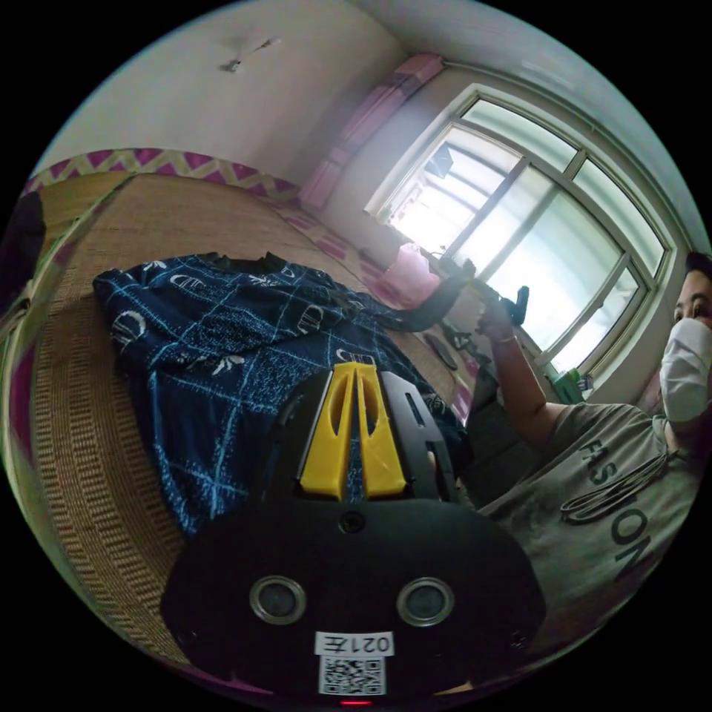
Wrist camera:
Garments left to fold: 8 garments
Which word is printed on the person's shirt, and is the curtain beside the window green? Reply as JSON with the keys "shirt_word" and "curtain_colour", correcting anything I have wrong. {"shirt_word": "FASHION", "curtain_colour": "pink, not green"}
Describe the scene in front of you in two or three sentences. A dark blue patterned garment is spread out on a woven mat, with your gripper just in front of it. A person in a printed shirt and a face covering is on the right, holding up a dark device. Behind them, a large window lets bright light into a pale-walled room.
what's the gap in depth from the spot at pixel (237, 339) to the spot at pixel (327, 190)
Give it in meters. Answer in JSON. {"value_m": 1.30}
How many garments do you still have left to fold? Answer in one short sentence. I have 8 garments left to fold.
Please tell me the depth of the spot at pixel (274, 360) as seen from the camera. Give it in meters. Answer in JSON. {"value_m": 0.35}
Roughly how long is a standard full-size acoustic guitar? About one metre
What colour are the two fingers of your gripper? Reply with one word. Yellow
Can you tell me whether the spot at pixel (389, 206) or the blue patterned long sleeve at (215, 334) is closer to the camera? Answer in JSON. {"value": "blue patterned long sleeve at (215, 334)"}
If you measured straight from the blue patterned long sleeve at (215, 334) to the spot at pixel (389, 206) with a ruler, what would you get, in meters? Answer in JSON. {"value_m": 1.90}
